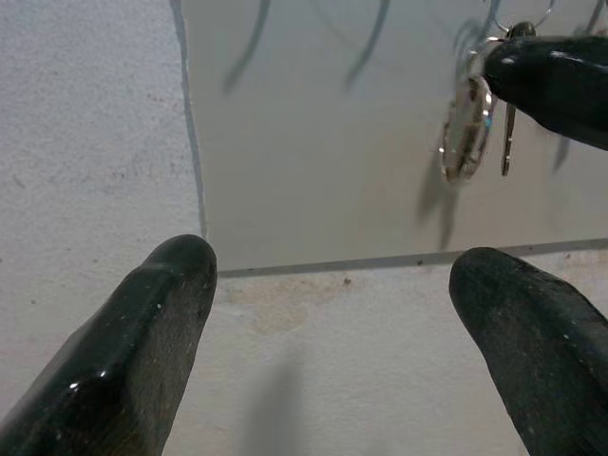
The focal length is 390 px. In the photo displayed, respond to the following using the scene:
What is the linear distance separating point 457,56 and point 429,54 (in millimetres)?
16

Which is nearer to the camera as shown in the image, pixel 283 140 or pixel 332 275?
pixel 283 140

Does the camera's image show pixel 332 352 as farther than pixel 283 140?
Yes

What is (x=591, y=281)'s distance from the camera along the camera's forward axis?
0.961ft

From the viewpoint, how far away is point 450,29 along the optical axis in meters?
0.206

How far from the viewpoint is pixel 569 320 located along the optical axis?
0.064 meters

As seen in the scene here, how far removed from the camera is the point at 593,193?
25.9 centimetres

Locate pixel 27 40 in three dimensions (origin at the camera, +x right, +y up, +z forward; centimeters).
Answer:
(-13.4, 8.9, 18.6)

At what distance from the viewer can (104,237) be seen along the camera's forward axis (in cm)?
23.0

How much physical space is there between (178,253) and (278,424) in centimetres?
27.1

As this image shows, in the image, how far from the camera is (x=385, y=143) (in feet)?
0.740

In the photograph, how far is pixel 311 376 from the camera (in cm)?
29.5

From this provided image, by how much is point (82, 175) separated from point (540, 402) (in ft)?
0.750

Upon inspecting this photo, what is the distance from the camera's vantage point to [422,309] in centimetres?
28.3

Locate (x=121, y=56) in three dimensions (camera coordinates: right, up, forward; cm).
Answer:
(-9.4, 8.6, 19.5)

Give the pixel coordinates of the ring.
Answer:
[466,123]

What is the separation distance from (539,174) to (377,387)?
0.644 feet

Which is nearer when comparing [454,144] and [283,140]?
[454,144]
